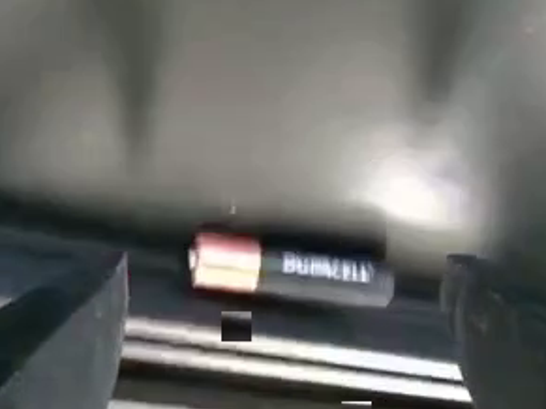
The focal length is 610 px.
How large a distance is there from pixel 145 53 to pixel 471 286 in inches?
2.45

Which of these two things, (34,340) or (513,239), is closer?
(34,340)

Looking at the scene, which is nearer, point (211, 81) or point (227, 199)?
point (211, 81)

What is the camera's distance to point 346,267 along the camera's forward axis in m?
0.140

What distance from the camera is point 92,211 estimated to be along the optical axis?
0.430ft

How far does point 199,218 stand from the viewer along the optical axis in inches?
5.27

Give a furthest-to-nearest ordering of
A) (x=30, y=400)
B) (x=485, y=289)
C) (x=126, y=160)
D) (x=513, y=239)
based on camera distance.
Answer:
(x=513, y=239), (x=126, y=160), (x=485, y=289), (x=30, y=400)

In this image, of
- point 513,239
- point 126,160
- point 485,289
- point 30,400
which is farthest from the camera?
point 513,239

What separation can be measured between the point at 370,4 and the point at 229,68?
0.024m

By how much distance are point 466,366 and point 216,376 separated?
2.58 inches

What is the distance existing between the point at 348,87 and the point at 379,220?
4.2 cm

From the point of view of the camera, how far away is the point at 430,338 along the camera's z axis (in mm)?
151

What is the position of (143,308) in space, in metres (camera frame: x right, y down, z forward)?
(-0.028, 0.022, 0.131)

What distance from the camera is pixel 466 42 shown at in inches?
3.86

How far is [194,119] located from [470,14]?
0.048 meters

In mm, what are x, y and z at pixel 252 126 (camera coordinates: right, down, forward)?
(-4, -14, 110)

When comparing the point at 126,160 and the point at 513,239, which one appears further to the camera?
the point at 513,239

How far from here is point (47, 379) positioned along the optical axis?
7.1 centimetres

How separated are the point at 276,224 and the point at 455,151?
0.134ft

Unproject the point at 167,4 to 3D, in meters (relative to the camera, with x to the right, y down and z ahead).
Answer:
(-0.016, -0.030, 0.088)

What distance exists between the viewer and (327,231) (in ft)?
0.458

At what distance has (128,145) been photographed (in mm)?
114

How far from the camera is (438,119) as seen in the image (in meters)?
0.112
